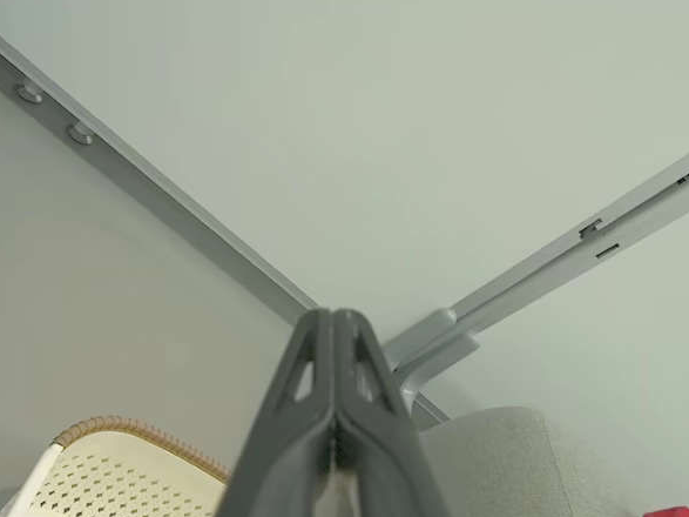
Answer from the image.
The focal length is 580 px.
Operator: Looking at this photo, would you say the point at x=446, y=405 is nearer to the camera than the point at x=271, y=269? True or false?
Robot: False.
Operator: Looking at this photo, would you say the point at x=443, y=376 is nearer to the camera than the point at x=156, y=464? True or false?
Robot: False.
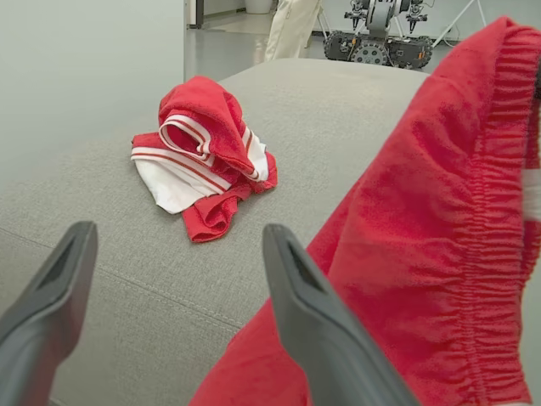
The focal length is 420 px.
Operator: Looking at this photo, would you say the point at x=490, y=116 is nearer to the camera than the point at x=357, y=76? True or false?
Robot: True.
Operator: Looking at this photo, would you say the point at x=245, y=131 is nearer to the camera than the point at x=76, y=65? True or false?
Robot: True.
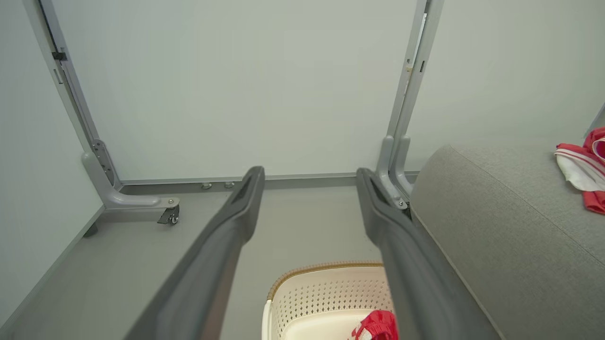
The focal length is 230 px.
Operator: Looking at this photo, would you say the point at x=418, y=86 is nearer to the camera than the point at x=345, y=13? True or false?
Robot: False.
Operator: Looking at this photo, would you say the point at x=384, y=240 is nearer to the camera than the point at x=535, y=34? True or false?
Robot: True.
